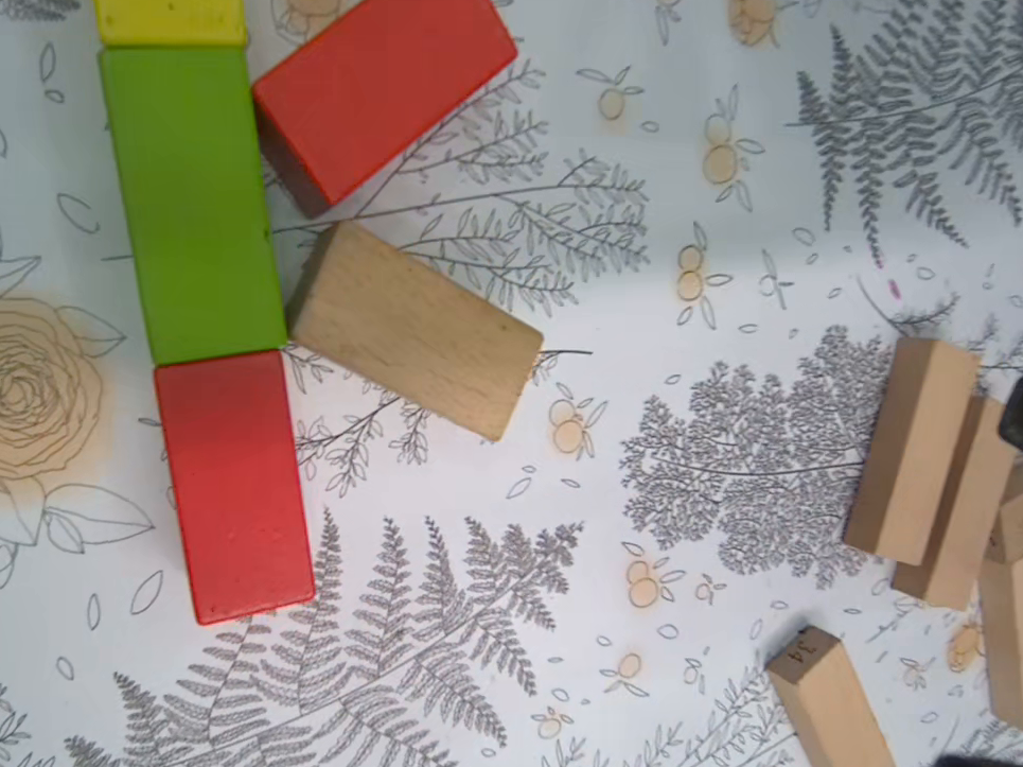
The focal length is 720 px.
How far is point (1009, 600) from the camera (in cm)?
28.4
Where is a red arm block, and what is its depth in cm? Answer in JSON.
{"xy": [362, 91], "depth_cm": 16.1}
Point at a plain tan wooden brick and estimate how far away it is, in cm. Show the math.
Pixel: (383, 316)
Endpoints: (307, 272), (524, 386)
Apparent size = √((524 - 307)² + (386 - 272)²) = 245 px
Real size ≈ 6.0 cm
Depth = focal length × real size / apparent size = 720 × 6.0 / 245 = 17.6 cm
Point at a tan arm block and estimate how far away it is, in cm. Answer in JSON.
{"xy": [934, 369], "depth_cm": 25.1}
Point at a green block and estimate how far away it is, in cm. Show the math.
Pixel: (178, 91)
Endpoints: (125, 208), (263, 188)
Apparent size = √((263 - 125)² + (208 - 188)²) = 139 px
Real size ≈ 2.9 cm
Depth = focal length × real size / apparent size = 720 × 2.9 / 139 = 15.0 cm
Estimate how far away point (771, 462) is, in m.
0.251
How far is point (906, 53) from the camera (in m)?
0.246
